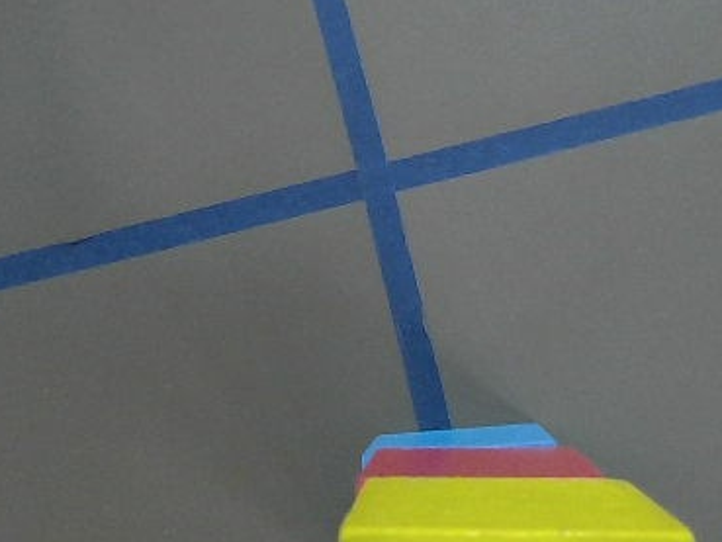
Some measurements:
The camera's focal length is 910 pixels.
<question>From where this photo was taken, how far away is the surface at (351,249) in centimeters? Just the number.</question>
<answer>28.2</answer>
<question>How far do you reckon the surface at (380,398) is from the surface at (566,16) in centimeters? Just the number.</question>
<answer>13.3</answer>
<question>For this image, determine the depth of the surface at (654,531). Use centimeters. Just the number.</question>
<answer>13.3</answer>
<question>Are the camera and the surface at (607,398) separated by more than 40 cm?</question>
<answer>no</answer>
<question>Give the 3D distance separating the surface at (351,249) and the surface at (607,398). Use centimeters. Just the number.</question>
<answer>9.0</answer>
<question>the depth at the surface at (566,16) in centimeters? Just the number.</question>
<answer>28.0</answer>
<question>What's the distance to the surface at (380,398) from the camera position in centimeters? Just the number.</question>
<answer>27.9</answer>
<question>How much distance separates the camera from the surface at (644,22) in centimeters? Just the number.</question>
<answer>27.8</answer>
